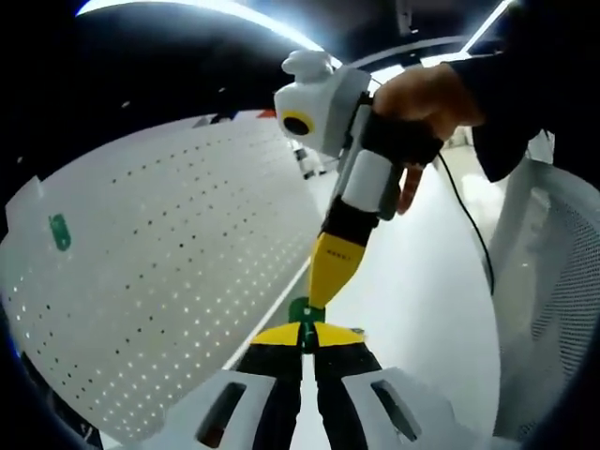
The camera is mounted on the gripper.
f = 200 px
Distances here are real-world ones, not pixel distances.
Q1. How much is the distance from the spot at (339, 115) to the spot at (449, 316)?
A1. Estimated: 260 mm.

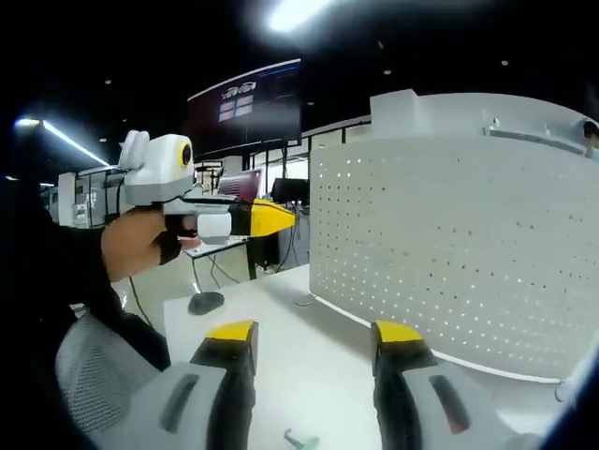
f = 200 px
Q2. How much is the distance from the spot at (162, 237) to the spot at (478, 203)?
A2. Estimated: 402 mm.

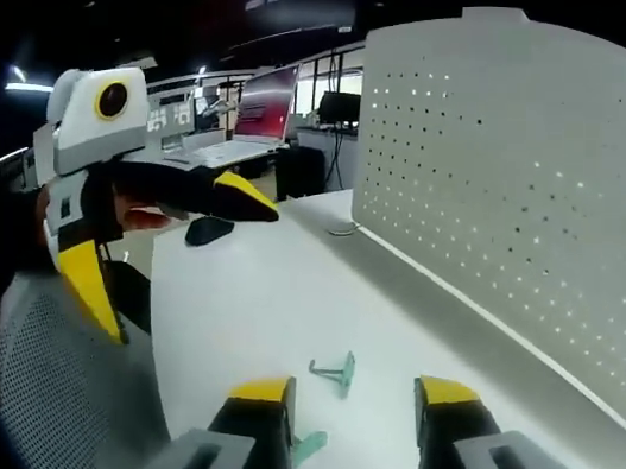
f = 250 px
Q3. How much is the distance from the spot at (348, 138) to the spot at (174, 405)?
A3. Estimated: 2482 mm.

